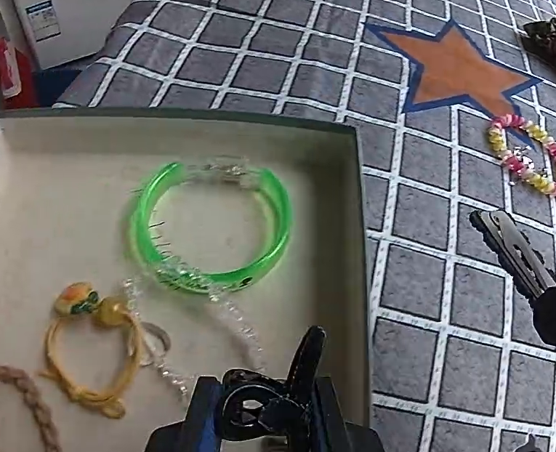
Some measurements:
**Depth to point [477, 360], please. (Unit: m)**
Roughly 0.209 m

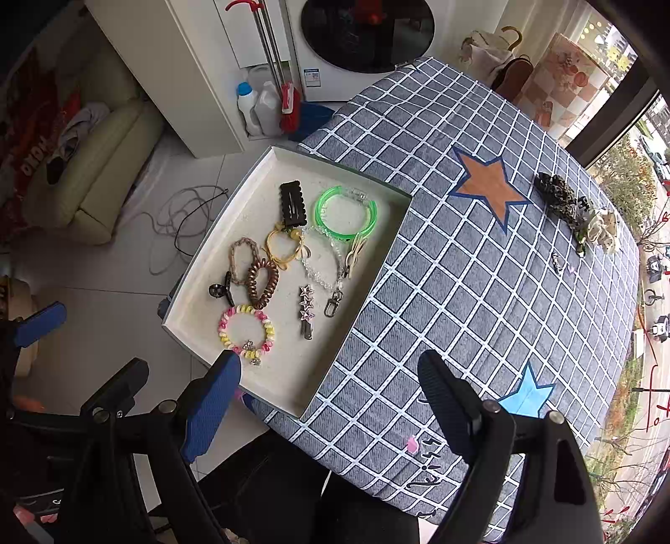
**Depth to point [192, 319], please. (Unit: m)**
Roughly 0.312 m

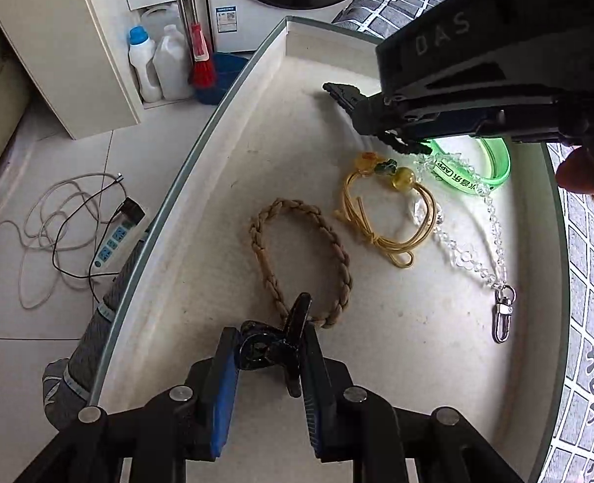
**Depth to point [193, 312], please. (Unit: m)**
Roughly 0.130 m

